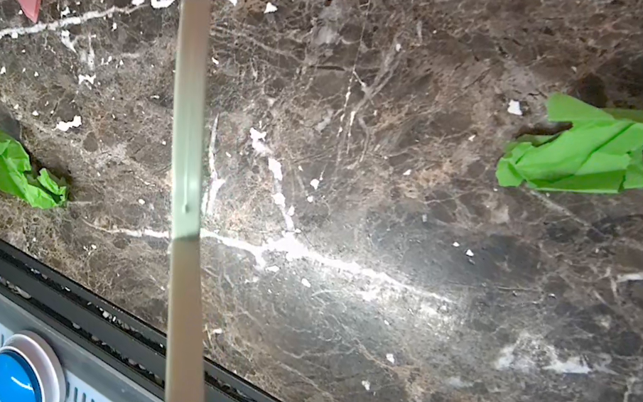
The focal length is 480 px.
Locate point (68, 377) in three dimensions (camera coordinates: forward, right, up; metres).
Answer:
(0.433, -0.248, -0.166)

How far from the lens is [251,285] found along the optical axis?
35.8 centimetres

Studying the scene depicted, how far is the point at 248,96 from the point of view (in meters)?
0.329

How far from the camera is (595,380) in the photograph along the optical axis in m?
0.313

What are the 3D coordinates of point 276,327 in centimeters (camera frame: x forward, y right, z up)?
(36.0, -3.6, -8.6)

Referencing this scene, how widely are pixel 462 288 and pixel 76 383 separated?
1.161 feet

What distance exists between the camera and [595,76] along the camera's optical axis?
0.282 metres

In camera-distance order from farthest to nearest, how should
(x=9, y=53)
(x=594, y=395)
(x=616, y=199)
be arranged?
(x=9, y=53) > (x=594, y=395) > (x=616, y=199)

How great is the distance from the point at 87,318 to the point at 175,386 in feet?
1.254

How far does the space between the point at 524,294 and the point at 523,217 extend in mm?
41

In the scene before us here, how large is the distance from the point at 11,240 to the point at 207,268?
0.758 ft

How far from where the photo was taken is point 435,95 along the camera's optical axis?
301 millimetres

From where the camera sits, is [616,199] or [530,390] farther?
[530,390]

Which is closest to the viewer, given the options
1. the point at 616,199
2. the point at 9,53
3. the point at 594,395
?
the point at 616,199

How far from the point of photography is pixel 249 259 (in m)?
0.354

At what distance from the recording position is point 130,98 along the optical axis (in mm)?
353

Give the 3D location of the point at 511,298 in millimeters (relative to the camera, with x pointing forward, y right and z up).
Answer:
(314, 98, -50)

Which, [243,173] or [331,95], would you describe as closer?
[331,95]

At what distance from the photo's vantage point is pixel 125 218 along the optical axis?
1.242 ft

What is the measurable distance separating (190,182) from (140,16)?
280 mm

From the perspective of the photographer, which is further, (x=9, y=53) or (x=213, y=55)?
(x=9, y=53)

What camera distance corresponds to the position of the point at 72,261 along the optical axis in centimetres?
40.6

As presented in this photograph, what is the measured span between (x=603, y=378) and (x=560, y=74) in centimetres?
15.1
